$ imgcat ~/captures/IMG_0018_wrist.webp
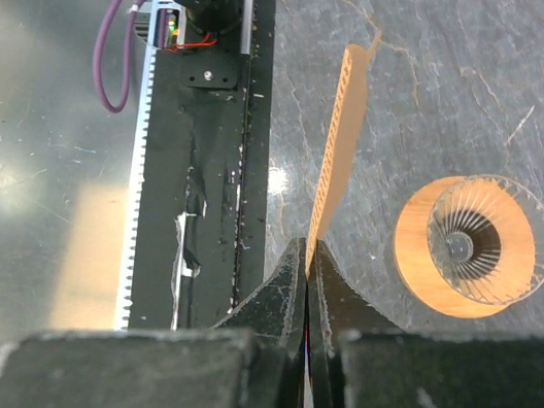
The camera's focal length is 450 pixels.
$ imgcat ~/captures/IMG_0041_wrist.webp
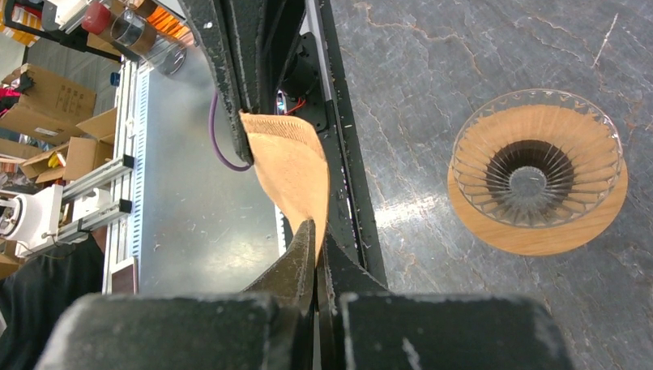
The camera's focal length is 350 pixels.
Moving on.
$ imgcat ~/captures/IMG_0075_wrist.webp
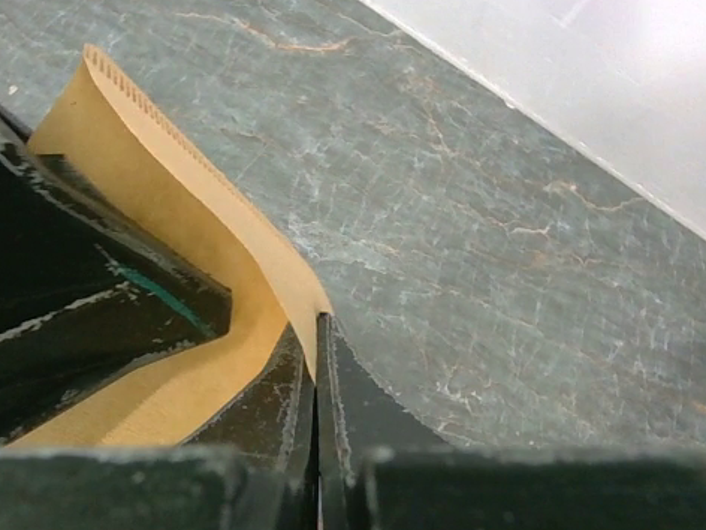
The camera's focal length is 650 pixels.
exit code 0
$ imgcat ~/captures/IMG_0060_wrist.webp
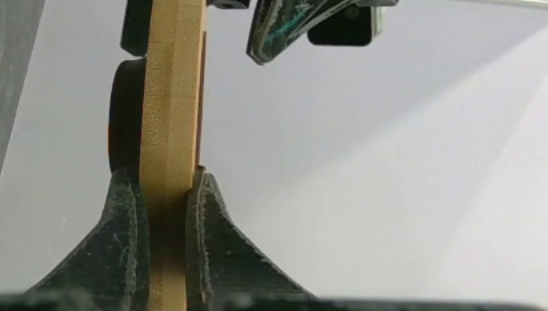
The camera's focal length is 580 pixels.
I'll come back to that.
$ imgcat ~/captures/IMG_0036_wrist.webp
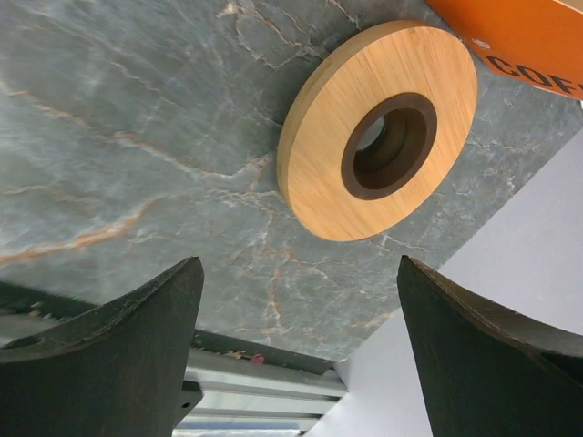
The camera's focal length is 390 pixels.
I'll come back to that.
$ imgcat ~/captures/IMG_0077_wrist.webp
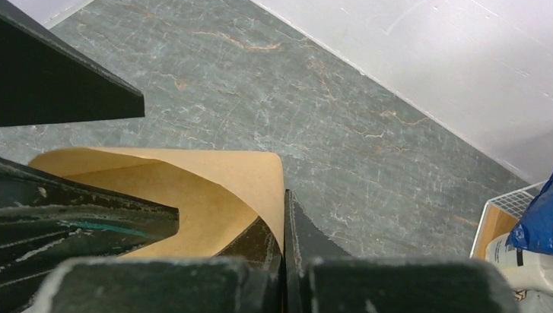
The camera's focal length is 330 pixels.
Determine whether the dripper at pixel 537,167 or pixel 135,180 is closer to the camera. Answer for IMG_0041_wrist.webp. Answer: The dripper at pixel 537,167 is in front.
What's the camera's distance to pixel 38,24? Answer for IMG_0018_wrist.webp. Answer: Pixel 38,24 sits about 0.579 metres away.
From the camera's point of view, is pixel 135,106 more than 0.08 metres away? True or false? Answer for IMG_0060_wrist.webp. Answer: true
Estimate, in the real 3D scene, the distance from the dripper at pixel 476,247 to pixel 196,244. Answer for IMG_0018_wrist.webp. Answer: That's roughly 0.300 metres.
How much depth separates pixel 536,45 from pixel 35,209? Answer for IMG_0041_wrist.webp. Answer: It's 0.392 metres deeper.
